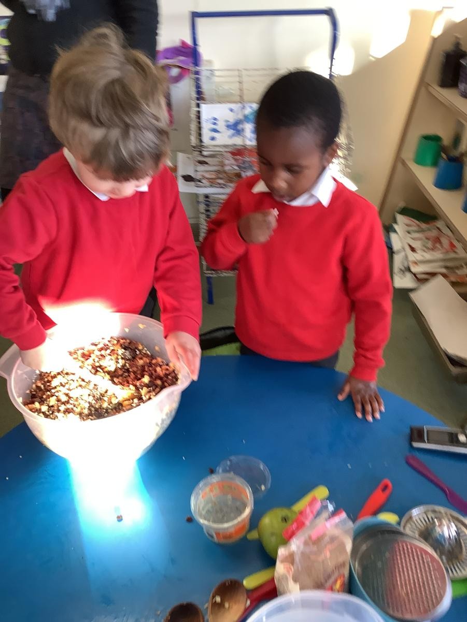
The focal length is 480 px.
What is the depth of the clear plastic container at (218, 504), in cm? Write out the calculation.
Edges: (221, 473), (221, 544)
True span ≈ 10.9 cm
Span in the image = 544 - 473 = 71 px
Depth = focal length × true span / span in the image = 480 × 10.9 / 71 = 73.7 cm
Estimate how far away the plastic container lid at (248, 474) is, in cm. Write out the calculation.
Edges: (223, 460), (268, 489)
True span ≈ 9.0 cm
Span in the image = √((268 - 223)² + (489 - 460)²) = 54 px
Depth = focal length × true span / span in the image = 480 × 9.0 / 54 = 80.0 cm
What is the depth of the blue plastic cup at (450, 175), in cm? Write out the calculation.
Edges: (448, 156), (448, 190)
True span ≈ 16.3 cm
Span in the image = 190 - 156 = 34 px
Depth = focal length × true span / span in the image = 480 × 16.3 / 34 = 230.1 cm
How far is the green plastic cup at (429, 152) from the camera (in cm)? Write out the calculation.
Edges: (428, 133), (428, 167)
True span ≈ 17.0 cm
Span in the image = 167 - 133 = 34 px
Depth = focal length × true span / span in the image = 480 × 17.0 / 34 = 240.0 cm
